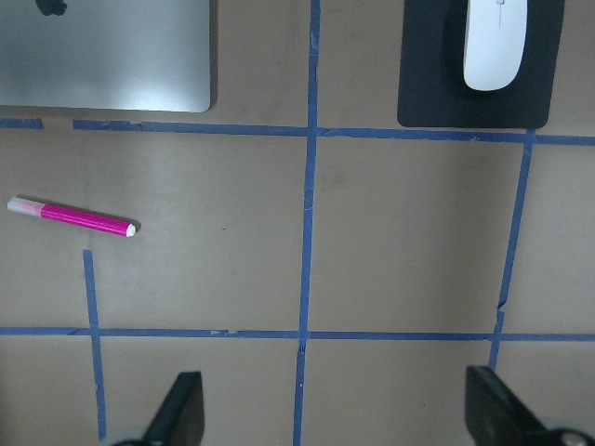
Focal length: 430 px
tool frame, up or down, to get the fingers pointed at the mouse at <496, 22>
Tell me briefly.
You'd move up.

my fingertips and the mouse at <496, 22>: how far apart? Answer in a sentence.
Measured from the fingertips, the mouse at <496, 22> is 16 inches away.

